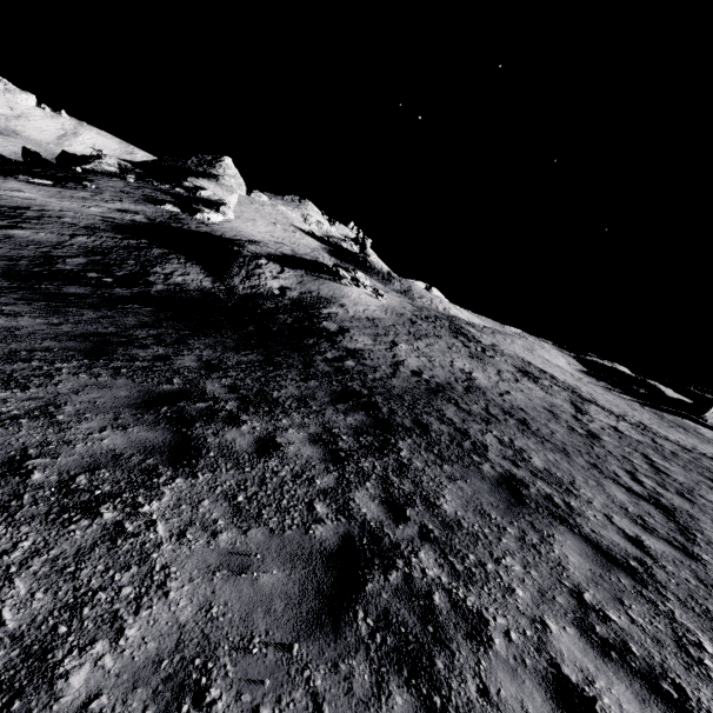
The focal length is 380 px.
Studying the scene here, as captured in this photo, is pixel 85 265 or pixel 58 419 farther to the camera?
pixel 85 265

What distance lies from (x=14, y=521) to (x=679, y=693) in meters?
5.62

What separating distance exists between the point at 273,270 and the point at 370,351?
49.2 feet

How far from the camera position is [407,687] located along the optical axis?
254 cm

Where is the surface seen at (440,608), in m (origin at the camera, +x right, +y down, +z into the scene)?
(0.74, 2.20, 3.31)

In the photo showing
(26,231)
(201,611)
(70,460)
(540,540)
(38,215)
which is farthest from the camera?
(38,215)

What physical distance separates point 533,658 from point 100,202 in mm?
45811

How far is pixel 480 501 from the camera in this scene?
5597mm

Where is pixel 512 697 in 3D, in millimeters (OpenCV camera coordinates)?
(1117, 2435, 2707)

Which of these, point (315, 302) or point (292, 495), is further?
point (315, 302)

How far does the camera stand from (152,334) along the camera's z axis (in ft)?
33.3

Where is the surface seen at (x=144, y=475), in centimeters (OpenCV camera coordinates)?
(-221, 124, 396)

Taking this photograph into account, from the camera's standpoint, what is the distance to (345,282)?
32324 millimetres

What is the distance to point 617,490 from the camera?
26.6 feet

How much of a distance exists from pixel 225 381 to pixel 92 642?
5681mm

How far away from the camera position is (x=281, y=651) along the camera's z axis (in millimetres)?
2543

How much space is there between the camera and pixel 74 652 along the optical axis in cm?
219

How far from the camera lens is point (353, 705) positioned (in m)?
2.34

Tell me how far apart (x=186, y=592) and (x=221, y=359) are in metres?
7.19

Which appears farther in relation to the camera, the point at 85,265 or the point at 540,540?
the point at 85,265

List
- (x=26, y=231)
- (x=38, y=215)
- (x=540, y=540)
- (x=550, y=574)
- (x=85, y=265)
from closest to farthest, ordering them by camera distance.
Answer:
(x=550, y=574)
(x=540, y=540)
(x=85, y=265)
(x=26, y=231)
(x=38, y=215)

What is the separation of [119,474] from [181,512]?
33.6 inches

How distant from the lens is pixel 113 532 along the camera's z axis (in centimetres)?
311
